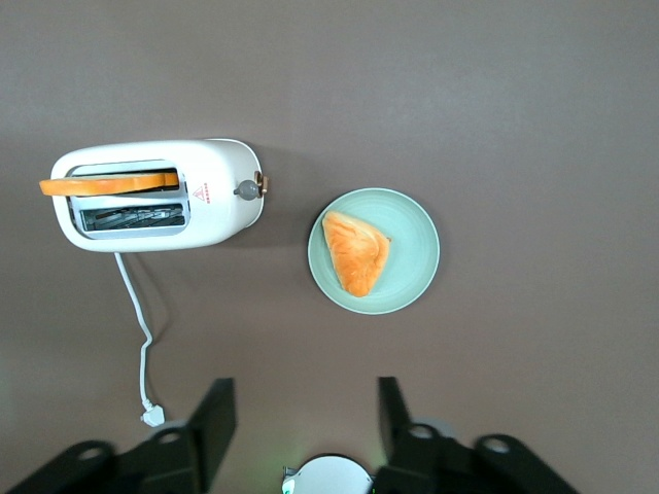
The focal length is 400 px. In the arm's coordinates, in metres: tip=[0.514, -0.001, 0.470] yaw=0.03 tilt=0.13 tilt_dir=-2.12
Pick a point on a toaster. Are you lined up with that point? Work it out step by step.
Toaster: at (209, 198)
Going straight down, the gripper lands at: (350, 210)
Error right in the image: about -0.158 m
Error up in the image: about 0.039 m
Image right, in the arm's axes = (cos(yaw), sin(yaw)) = (cos(0.03), sin(0.03)) = (1.000, 0.030)
Image up, in the arm's axes = (-sin(yaw), cos(yaw)) = (-0.030, 1.000)
Move = error right * image right + error up * image up = -0.158 * (1.000, 0.030) + 0.039 * (-0.030, 1.000) = (-0.159, 0.034) m
Target = tip + move = (0.514, -0.001) + (-0.159, 0.034) = (0.355, 0.033) m
Length of the move = sqrt((-0.159)^2 + 0.034^2) = 0.163 m
Lined up (within 0.02 m)? 0.163 >= 0.02, so no
